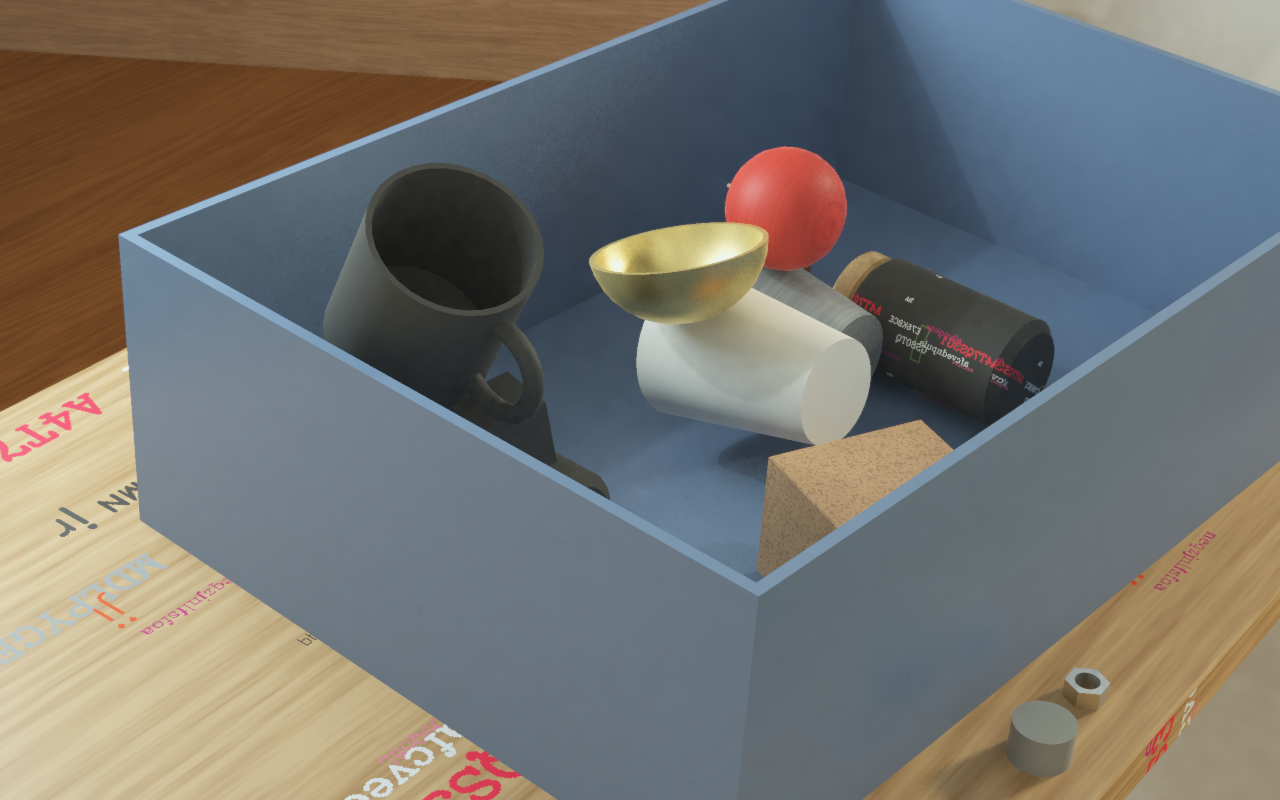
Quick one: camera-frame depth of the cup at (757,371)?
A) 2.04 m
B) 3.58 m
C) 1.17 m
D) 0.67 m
C
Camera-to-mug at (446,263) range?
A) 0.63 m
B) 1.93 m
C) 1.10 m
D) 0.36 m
C
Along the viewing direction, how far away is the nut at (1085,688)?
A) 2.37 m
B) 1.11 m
B
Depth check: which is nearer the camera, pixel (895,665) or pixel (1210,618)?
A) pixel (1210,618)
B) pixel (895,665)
B
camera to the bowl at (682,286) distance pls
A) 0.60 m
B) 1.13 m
B
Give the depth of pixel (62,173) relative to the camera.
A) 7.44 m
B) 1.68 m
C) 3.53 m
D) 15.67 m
C
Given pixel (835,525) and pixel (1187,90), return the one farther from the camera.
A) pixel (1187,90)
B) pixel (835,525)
A
